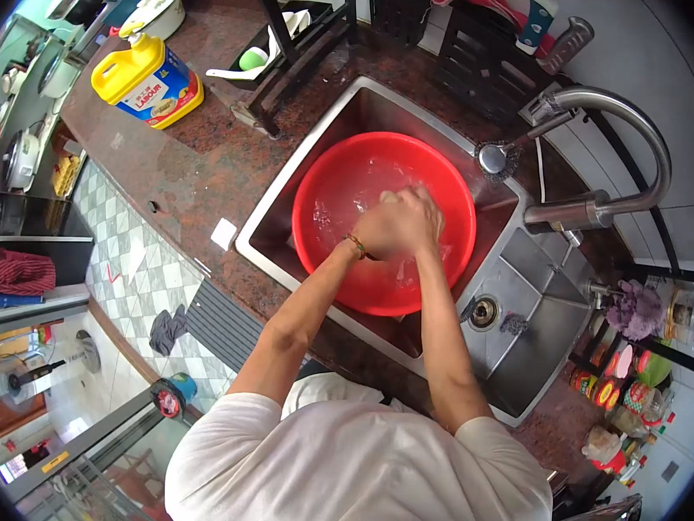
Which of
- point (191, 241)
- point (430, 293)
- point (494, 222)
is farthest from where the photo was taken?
point (494, 222)

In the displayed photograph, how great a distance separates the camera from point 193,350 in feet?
4.370

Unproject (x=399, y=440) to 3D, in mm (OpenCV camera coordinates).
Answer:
(56, 189, 232)

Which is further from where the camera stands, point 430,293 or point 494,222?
point 494,222

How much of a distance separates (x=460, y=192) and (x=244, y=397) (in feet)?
1.797

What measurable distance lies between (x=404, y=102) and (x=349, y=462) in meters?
0.554

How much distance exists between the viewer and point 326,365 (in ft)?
1.538

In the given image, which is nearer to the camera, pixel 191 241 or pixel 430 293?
pixel 430 293

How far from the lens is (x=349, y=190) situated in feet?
2.001

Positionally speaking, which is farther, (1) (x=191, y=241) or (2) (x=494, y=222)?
(2) (x=494, y=222)

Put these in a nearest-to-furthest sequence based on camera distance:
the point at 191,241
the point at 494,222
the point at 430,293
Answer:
the point at 430,293, the point at 191,241, the point at 494,222

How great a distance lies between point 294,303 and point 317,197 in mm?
298

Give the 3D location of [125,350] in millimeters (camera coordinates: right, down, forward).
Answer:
(-1589, 656, 1350)

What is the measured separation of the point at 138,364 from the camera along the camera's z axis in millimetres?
1362

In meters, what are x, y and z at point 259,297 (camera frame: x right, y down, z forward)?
(-0.159, 0.068, 0.467)

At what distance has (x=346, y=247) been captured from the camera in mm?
461

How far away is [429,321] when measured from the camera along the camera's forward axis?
1.300 feet

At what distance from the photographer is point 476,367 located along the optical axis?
69.7 centimetres

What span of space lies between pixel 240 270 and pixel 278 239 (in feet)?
0.576

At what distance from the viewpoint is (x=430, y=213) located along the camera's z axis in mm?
407

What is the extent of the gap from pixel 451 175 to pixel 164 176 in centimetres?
63.1

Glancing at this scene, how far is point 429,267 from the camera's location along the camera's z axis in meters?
0.401

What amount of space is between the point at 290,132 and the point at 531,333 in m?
0.807
